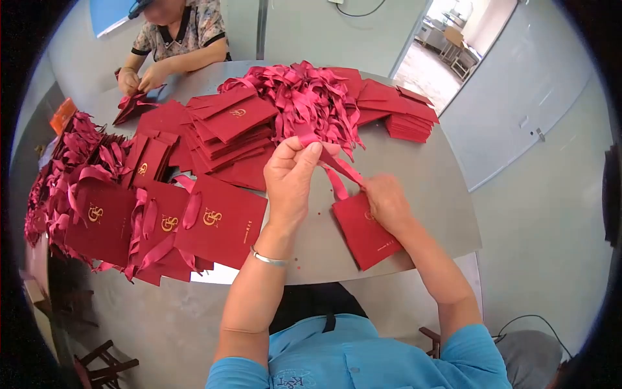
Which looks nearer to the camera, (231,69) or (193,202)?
(193,202)

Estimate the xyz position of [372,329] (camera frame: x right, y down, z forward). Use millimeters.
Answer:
(157, 365, 443)

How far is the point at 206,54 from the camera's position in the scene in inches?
20.35

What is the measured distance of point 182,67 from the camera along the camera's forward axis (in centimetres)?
48.1

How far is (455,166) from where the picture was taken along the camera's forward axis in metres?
0.54

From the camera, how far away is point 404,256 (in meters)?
0.38

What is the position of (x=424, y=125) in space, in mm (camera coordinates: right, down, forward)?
(335, -221, 523)

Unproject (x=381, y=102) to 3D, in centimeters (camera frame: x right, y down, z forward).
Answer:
(18.3, -26.5, 49.5)

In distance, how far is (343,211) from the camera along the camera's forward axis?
1.260 ft

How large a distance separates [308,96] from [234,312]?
440 millimetres

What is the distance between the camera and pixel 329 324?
0.39 metres

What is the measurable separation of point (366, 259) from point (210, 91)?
2.528 ft

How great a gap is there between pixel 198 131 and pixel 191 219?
0.541ft

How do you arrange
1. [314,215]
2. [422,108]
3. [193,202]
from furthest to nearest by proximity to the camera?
[422,108] → [314,215] → [193,202]

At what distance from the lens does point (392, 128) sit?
51.0 centimetres

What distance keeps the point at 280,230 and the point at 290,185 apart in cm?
6.1

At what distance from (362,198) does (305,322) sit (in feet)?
1.09

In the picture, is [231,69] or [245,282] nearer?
[245,282]

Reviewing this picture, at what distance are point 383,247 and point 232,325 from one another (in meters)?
0.31

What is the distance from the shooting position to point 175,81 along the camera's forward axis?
1.629 ft

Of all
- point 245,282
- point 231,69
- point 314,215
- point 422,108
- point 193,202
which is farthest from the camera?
point 231,69

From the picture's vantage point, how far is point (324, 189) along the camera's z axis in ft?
1.36
